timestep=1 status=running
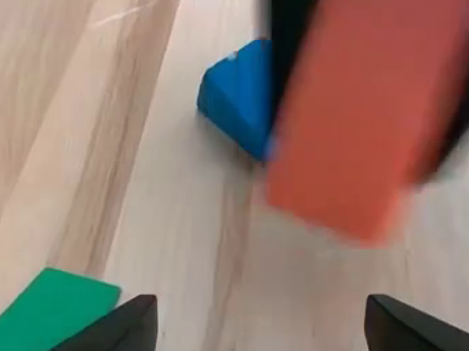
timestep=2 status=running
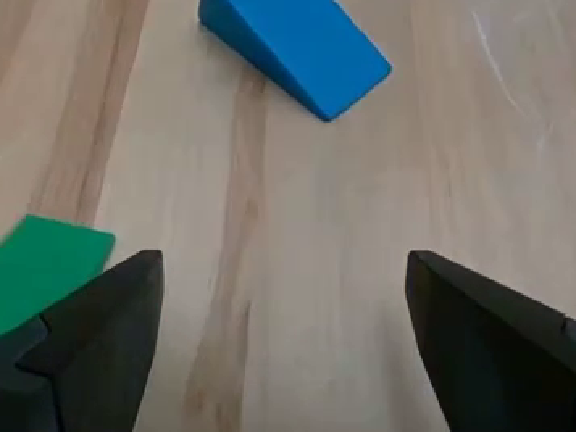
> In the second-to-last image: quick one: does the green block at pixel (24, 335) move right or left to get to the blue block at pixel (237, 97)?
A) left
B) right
B
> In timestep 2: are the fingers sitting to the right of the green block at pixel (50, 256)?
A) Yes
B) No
A
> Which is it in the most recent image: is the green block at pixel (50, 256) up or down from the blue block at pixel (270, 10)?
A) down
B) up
A
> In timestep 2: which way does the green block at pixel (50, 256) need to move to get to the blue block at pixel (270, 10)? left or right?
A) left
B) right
B
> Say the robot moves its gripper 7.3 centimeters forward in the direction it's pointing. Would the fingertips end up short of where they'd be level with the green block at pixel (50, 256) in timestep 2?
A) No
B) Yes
A
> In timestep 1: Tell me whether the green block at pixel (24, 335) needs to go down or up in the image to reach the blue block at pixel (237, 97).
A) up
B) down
A
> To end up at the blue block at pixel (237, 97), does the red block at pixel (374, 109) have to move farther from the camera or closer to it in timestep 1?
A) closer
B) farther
B
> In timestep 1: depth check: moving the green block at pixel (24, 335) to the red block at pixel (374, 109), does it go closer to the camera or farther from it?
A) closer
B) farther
A
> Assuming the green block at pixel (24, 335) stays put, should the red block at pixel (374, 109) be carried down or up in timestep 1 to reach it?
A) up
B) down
B
